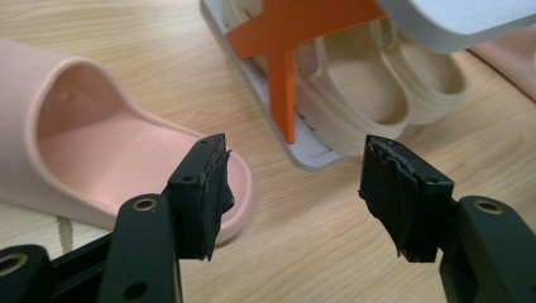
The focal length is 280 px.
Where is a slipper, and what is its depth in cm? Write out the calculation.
Location: (94, 153)
Edge pixels: (68, 215), (105, 73)
Size in pixels = √((105 - 68)² + (215 - 73)²) = 147 px
Actual size ≈ 10.8 cm
Depth = focal length × actual size / size in pixels = 280 × 10.8 / 147 = 20.6 cm
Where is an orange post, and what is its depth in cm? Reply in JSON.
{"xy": [292, 22], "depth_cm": 19.9}
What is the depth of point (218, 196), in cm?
9.0
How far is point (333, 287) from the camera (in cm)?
22.8
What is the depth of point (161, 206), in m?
0.068
